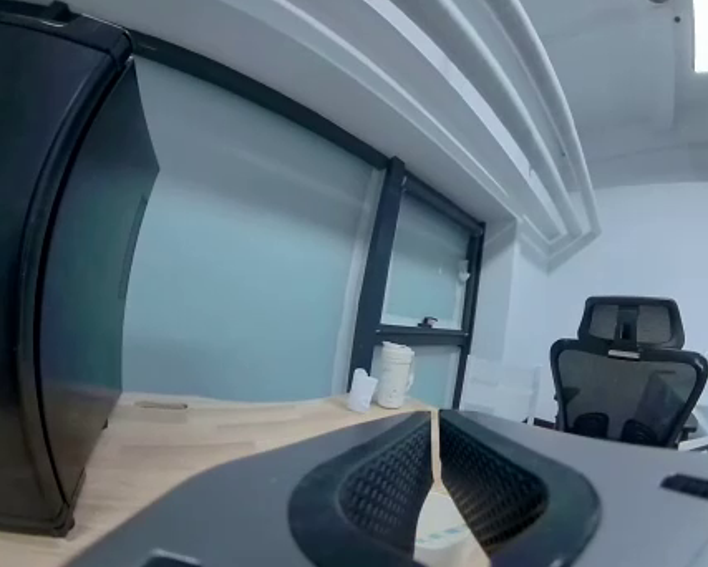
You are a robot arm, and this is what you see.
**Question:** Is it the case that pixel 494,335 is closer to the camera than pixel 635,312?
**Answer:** nope

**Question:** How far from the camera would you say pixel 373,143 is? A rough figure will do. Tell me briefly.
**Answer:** Maybe 1.12 m.

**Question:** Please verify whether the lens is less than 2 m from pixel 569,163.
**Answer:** yep

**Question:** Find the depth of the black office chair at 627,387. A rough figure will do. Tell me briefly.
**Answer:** Roughly 0.42 m.

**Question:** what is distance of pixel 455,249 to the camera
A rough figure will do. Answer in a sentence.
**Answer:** Its depth is about 1.62 m.

